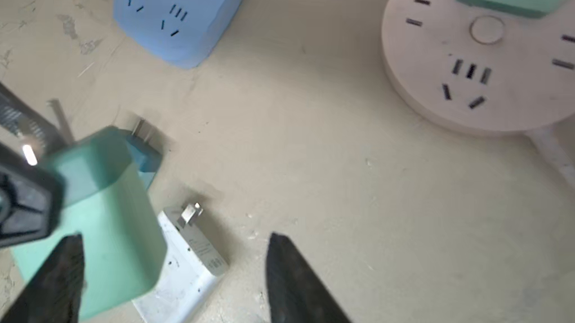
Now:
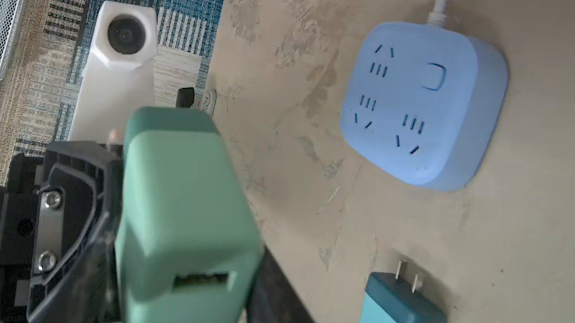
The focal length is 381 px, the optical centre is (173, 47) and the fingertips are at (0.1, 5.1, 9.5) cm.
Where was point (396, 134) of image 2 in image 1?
[162, 19]
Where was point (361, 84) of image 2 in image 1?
out of view
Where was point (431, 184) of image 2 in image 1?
[179, 61]
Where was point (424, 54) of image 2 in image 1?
out of view
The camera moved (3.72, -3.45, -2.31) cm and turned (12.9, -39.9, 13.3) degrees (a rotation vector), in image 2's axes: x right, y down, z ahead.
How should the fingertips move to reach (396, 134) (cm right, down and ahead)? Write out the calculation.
Same point in image 1: (162, 19)
Lens distortion: small
Without the rotation = (162, 19) rotated by (-12.9, 39.9, -13.3) degrees = (476, 79)
Shift in x = 476 - 396 = 80 px
Pixels from centre = 476 - 173 = 303 px
Depth = (focal length * move right - pixels from centre * move ahead) / shift = (381 * 3.72 - 303 * (-2.31)) / 80 = (1417.32 - (-699.93)) / 80 = 2117.25 / 80 = 26.5 cm
Right of the camera ~ 15.5 cm
Down from the camera ~ 5.7 cm
From the fingertips = (right, down, depth) - fingertips = (15.5, 5.7, 26.5) - (0.1, 5.1, 9.5) = (15.4, 0.6, 17.0) cm
Between the fingers? no
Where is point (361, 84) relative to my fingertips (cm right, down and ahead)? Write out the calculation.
Same point in image 1: out of view, so can't triangulate
Depth ~ 30.1 cm
Right of the camera = (x - centre x) * depth / focal length = (361 - 173) * 30.1 / 381 = 14.9 cm
Down from the camera = (y - centre y) * depth / focal length = (84 - 47) * 30.1 / 381 = 2.9 cm
From the fingertips = (right, down, depth) - fingertips = (14.9, 2.9, 30.1) - (0.1, 5.1, 9.5) = (14.8, -2.2, 20.6) cm
Between the fingers? no
